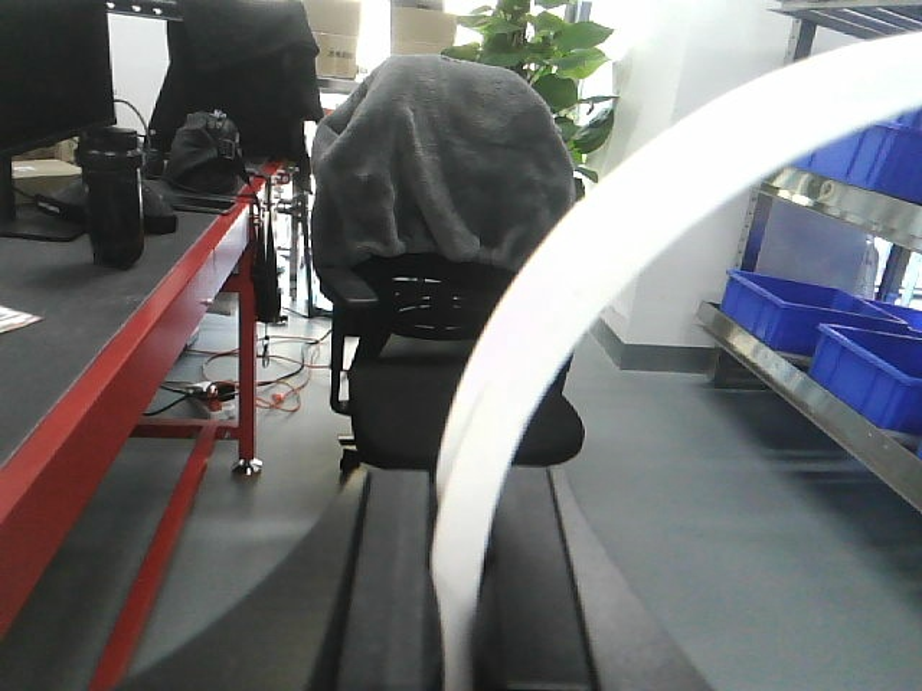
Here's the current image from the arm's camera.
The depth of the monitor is 1.206 m.
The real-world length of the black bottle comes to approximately 0.213 m.
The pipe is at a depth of 0.085 m.
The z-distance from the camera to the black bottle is 1.062 m.
